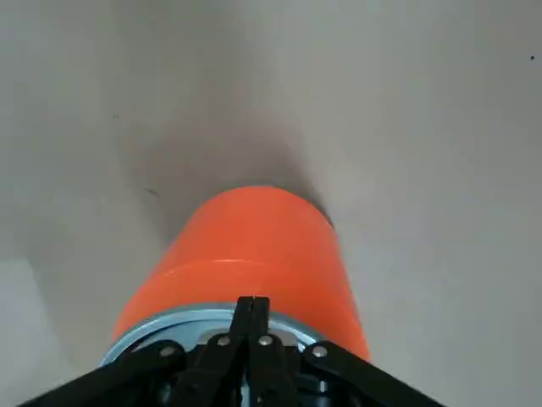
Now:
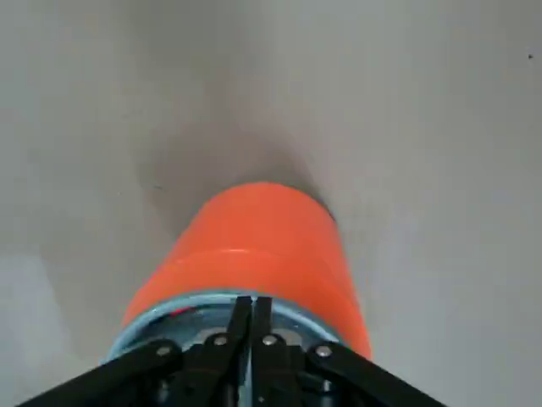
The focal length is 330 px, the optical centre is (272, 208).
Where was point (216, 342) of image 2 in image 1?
on the gripper
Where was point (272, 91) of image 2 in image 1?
[268, 91]
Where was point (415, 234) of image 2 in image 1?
[414, 238]
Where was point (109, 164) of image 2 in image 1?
[100, 166]
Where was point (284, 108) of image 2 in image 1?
[281, 109]
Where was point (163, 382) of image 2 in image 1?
on the gripper
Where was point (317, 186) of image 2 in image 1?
[314, 189]
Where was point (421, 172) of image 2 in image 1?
[421, 175]
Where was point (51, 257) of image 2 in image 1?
[40, 260]
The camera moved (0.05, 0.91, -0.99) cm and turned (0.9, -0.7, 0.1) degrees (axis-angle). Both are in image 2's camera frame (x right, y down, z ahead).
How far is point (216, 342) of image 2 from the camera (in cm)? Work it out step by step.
Same point in image 1: it moves with the camera, so can't triangulate
Estimated depth: about 10.9 cm
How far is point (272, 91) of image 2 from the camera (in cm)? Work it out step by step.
Same point in image 1: (268, 91)
Lens distortion: small
Without the rotation = (268, 91) rotated by (-0.9, 0.7, -0.1) degrees = (272, 97)
Parallax in y = 97 - 91 = 6 px, too small to triangulate
Estimated depth: about 33.2 cm
